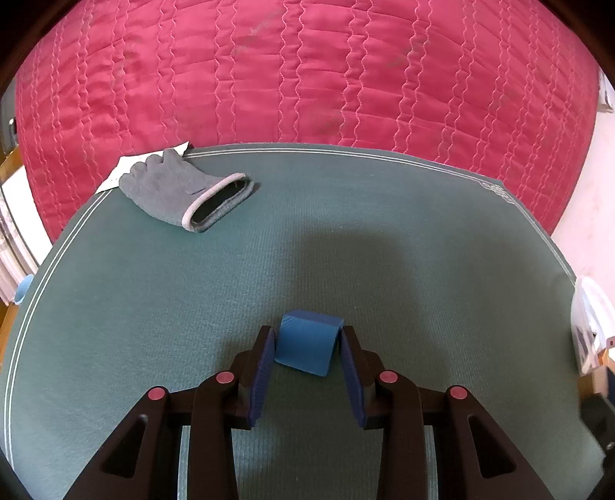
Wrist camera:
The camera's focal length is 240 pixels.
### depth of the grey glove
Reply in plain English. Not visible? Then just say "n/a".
Estimated at 202 mm.

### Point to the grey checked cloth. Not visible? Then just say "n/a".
n/a

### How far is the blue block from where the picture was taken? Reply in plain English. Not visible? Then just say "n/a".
Depth: 117 mm.

